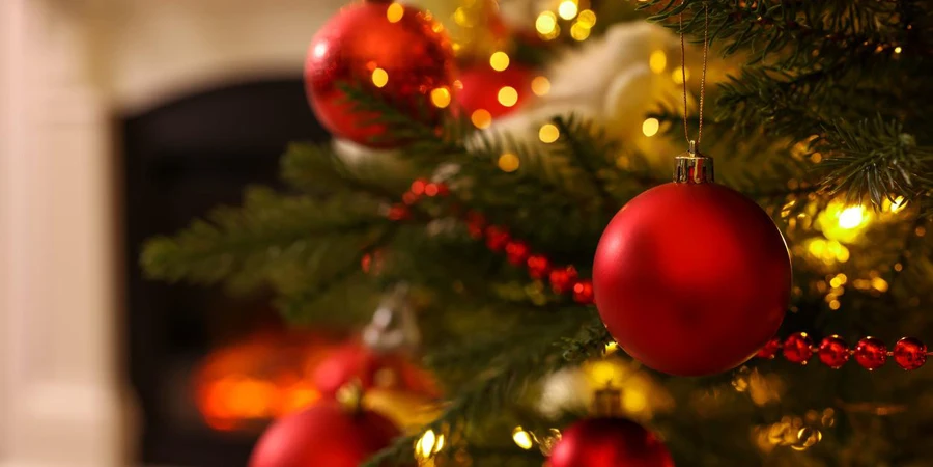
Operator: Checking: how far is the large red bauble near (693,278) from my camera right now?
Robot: It's about 39.7 centimeters away.
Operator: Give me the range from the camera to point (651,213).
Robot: 40.6 centimeters or so.
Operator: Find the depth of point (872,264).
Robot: Roughly 52.4 centimeters from the viewpoint.
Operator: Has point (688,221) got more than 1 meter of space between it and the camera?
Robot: Nope
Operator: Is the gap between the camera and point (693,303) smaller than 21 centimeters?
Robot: Nope
